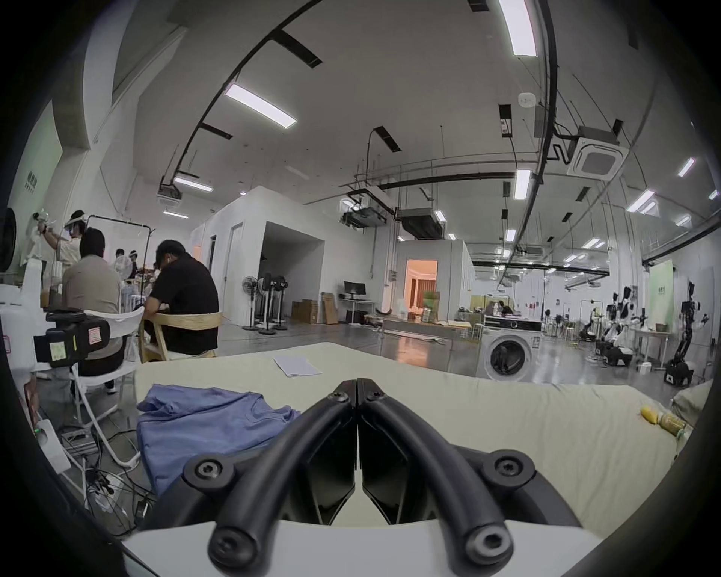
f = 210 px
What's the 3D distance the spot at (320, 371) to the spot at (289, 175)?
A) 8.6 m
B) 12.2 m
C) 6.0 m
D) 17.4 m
A) 8.6 m
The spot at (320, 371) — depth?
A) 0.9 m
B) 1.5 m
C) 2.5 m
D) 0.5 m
A) 0.9 m
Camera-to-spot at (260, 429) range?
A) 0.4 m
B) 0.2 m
A) 0.4 m
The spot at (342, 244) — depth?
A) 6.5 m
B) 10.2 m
A) 6.5 m
